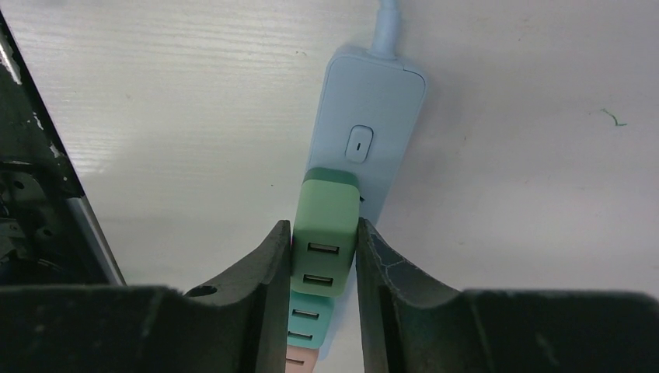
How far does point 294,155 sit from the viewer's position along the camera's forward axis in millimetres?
195

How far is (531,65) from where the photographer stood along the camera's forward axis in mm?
158

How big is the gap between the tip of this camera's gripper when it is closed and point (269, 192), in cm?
7.2

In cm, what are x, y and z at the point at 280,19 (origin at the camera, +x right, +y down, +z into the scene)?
(-2.2, -7.8, 15.6)

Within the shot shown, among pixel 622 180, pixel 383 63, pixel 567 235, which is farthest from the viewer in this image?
pixel 567 235

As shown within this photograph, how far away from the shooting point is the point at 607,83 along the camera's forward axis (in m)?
0.160

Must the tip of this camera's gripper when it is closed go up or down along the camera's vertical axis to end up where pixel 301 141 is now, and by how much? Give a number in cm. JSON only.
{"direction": "up", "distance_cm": 4.3}

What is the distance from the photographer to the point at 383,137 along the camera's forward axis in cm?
15.2

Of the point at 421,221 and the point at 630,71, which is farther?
the point at 421,221

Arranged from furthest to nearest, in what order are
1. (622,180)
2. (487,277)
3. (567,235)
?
(487,277) → (567,235) → (622,180)

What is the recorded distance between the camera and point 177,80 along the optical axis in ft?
0.576

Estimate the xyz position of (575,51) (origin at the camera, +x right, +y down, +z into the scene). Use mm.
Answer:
(114, -63, 154)

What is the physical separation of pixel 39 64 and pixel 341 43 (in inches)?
6.31

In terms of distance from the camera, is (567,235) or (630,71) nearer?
(630,71)

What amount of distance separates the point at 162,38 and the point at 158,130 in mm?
52

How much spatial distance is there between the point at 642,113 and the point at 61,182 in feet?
1.109

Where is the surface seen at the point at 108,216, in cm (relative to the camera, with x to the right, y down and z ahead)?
(-15.3, 2.0, 23.3)

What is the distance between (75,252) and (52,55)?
0.144 m

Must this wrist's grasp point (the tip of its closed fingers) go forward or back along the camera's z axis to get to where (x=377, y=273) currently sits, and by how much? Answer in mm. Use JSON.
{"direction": "back", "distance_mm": 61}

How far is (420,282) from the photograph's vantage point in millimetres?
80

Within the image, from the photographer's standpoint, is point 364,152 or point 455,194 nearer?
point 364,152

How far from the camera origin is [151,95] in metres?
0.181

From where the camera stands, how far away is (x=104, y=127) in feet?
0.637

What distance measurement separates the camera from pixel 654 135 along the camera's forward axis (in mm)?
172

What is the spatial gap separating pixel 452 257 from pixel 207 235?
17.0 cm

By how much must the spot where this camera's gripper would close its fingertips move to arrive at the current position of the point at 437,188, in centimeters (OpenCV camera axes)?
(6.7, -1.6, 5.0)
